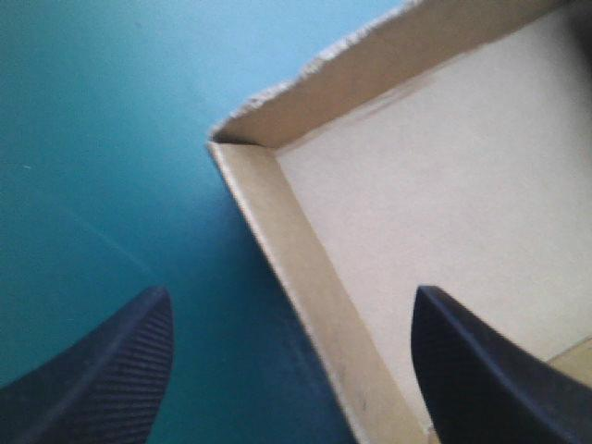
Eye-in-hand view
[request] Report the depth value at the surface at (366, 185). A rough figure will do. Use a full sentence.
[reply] From the viewpoint of this photo, the surface at (366, 185) is 10 in away.
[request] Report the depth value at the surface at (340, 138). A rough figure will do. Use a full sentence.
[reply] From the viewpoint of this photo, the surface at (340, 138) is 10 in away.
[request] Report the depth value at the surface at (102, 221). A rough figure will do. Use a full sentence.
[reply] From the viewpoint of this photo, the surface at (102, 221) is 10 in away.
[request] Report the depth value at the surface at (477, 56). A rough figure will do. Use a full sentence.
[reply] From the viewpoint of this photo, the surface at (477, 56) is 11 in away.
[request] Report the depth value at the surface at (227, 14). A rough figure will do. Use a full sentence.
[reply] From the viewpoint of this photo, the surface at (227, 14) is 10 in away.
